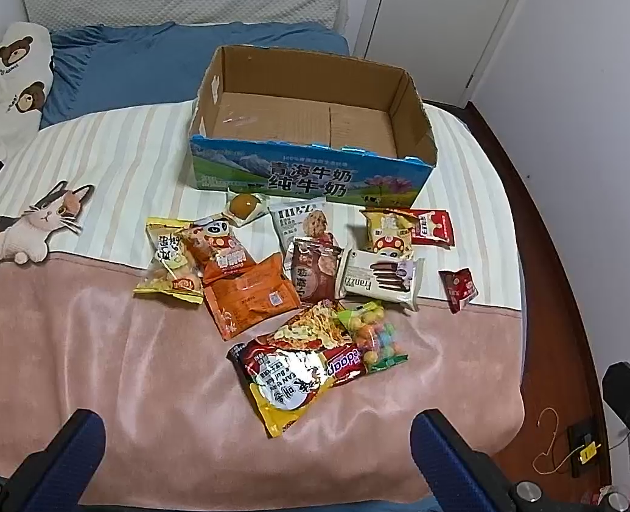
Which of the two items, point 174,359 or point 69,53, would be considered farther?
point 69,53

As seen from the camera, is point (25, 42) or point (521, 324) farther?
point (25, 42)

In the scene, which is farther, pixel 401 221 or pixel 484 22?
pixel 484 22

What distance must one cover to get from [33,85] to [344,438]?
144.5 cm

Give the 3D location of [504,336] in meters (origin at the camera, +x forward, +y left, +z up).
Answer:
(0.324, -0.186, -0.071)

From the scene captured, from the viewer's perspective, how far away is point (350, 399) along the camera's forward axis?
0.254 m

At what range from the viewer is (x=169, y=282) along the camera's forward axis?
25.0cm

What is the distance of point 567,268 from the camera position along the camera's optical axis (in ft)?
5.143

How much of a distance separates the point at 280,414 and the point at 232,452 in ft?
0.133

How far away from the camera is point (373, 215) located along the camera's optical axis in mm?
333

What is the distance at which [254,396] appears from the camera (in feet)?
0.752

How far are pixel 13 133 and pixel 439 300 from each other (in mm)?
1259

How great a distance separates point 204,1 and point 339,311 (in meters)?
1.672

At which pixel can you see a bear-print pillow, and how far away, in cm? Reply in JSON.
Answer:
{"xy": [3, 95], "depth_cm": 88.9}

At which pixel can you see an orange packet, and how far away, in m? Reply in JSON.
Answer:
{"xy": [253, 299], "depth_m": 0.258}

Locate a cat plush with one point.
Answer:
(28,235)

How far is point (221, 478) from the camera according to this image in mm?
209

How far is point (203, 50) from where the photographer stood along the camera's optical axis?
127.4cm

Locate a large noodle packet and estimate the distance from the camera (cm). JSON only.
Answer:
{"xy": [290, 378], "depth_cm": 23.8}

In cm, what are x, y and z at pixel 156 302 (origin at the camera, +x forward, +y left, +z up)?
(24.8, 11.2, -3.2)

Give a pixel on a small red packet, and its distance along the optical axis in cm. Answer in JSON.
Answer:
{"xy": [458, 287], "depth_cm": 33.3}

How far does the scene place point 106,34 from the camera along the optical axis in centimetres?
126.3
